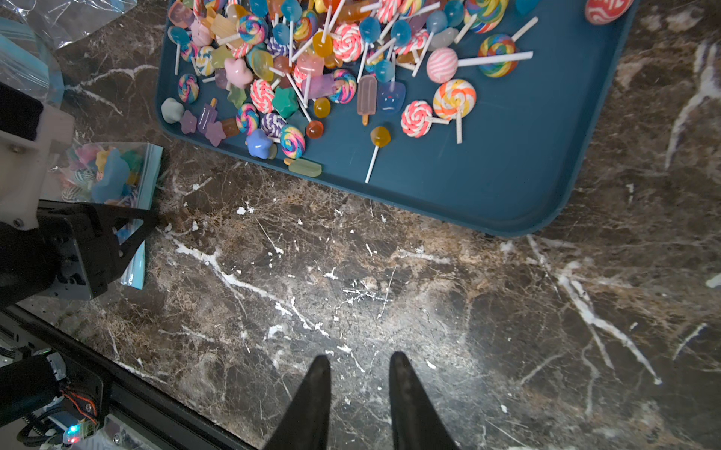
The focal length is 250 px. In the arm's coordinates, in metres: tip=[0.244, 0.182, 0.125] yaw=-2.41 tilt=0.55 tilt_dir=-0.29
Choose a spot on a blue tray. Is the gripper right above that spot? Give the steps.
Blue tray: at (494, 185)
Spot straight below the gripper: (403, 289)
Error right in the image ≈ 0.065 m
Error up in the image ≈ 0.076 m
Image right, in the arm's axes = (cos(yaw), sin(yaw)) = (cos(-2.41), sin(-2.41)) = (-0.744, -0.668)
Image up, in the arm's axes = (-sin(yaw), cos(yaw)) = (0.668, -0.744)
Move = error right × image right + error up × image up = 0.065 × (-0.744, -0.668) + 0.076 × (0.668, -0.744) = (0.002, -0.100) m
Target = tip + move = (0.244, 0.182) + (0.002, -0.100) = (0.246, 0.082) m
Length of the move = √(0.002² + (-0.100)²) = 0.100 m
Lined up (within 0.02 m)? 0.100 ≥ 0.02, so no
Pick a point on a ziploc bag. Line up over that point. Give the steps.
Ziploc bag: at (81, 179)
Spot straight below the gripper: (403, 289)
Error right in the image ≈ -0.383 m
Error up in the image ≈ 0.099 m
Image right, in the arm's axes = (cos(yaw), sin(yaw)) = (cos(-2.41), sin(-2.41)) = (-0.744, -0.668)
Image up, in the arm's axes = (-sin(yaw), cos(yaw)) = (0.668, -0.744)
Move = error right × image right + error up × image up = -0.383 × (-0.744, -0.668) + 0.099 × (0.668, -0.744) = (0.351, 0.182) m
Target = tip + move = (0.244, 0.182) + (0.351, 0.182) = (0.595, 0.364) m
Length of the move = √(0.351² + 0.182²) = 0.395 m
Already lined up (within 0.02 m)? 0.395 ≥ 0.02, so no
